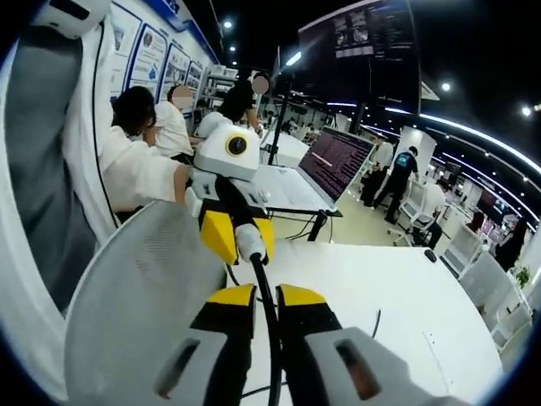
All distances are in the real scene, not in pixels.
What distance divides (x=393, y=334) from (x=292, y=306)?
1.695ft

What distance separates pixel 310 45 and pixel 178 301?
96.8 cm

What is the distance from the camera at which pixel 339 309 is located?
412mm

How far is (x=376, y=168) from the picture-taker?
129.14 inches

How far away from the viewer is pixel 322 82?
0.620m

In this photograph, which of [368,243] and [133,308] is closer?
[133,308]

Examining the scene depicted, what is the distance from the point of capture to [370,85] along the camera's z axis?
16.46 inches

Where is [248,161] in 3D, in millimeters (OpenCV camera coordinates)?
(-26, -50, 224)

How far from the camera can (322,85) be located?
63.7 centimetres

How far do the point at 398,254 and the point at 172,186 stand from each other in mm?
913

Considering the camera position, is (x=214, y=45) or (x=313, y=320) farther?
(x=214, y=45)

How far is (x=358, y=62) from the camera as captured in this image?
0.415 m

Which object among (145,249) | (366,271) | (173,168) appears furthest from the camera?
(366,271)

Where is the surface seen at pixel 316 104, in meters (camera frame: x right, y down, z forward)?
(1.200, -2.561, 4.345)

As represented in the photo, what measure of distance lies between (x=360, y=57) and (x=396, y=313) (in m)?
0.787

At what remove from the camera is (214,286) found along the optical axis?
0.385 metres

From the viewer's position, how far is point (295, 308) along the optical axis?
0.080 meters

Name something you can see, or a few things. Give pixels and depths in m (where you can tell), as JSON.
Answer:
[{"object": "gland", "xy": [251, 244], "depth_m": 0.143}, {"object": "cable", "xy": [273, 332]}]
